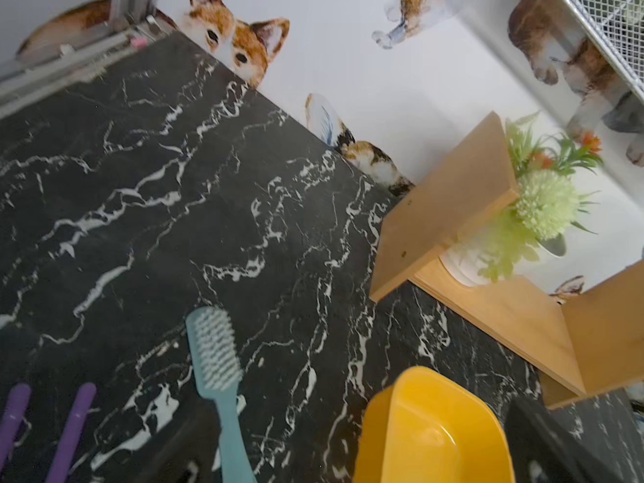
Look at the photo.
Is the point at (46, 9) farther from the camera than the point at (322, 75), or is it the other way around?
Farther: the point at (322, 75)
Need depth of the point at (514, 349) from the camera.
412 mm, roughly.
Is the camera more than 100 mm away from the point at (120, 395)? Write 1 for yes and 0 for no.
1
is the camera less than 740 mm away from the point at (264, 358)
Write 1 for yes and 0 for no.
1
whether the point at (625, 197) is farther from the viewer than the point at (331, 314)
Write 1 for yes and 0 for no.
1
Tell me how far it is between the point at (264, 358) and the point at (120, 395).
Roughly 110 mm in a straight line.
